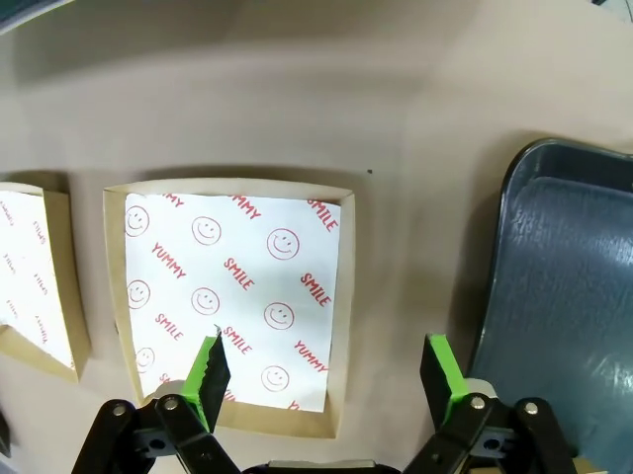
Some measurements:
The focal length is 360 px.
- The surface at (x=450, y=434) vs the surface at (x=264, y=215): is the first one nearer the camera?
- yes
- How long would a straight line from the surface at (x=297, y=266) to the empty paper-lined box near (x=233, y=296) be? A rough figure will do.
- approx. 4 centimetres
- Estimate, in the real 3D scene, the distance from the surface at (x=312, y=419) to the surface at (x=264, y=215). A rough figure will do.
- approx. 13 centimetres
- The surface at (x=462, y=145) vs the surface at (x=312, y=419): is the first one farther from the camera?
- no
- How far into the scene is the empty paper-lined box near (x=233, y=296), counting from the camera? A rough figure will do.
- approx. 20 centimetres
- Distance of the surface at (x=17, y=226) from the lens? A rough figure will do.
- approx. 21 centimetres
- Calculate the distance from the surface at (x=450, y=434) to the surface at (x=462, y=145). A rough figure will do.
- approx. 14 centimetres
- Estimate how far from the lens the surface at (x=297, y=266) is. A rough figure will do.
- approx. 19 centimetres
